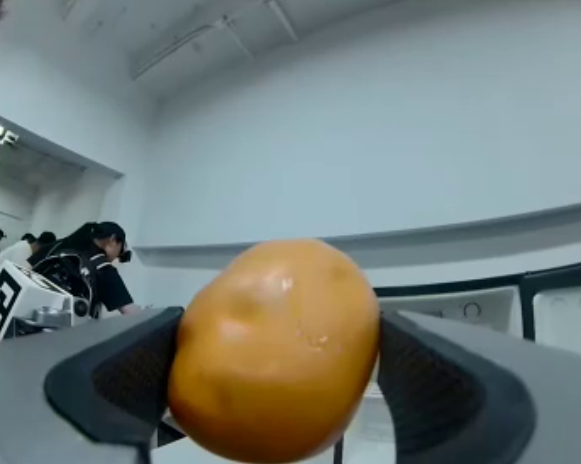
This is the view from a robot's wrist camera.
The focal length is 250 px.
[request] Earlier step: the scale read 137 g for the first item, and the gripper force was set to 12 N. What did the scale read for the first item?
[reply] 137 g
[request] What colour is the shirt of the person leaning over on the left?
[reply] Black
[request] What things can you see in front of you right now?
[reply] I can see a round orange object between my gripper's jaws, people wearing dark caps on the left, some white equipment, and pale walls.
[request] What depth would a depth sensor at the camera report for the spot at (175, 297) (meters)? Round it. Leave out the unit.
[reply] 1.9
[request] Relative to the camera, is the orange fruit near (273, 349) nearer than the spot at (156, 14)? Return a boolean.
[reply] True
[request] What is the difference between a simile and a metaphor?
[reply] A simile compares things using words such as 'like' or 'as', while a metaphor describes one thing as if it were another.
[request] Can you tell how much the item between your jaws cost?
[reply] No, its price can't be told from the photo.
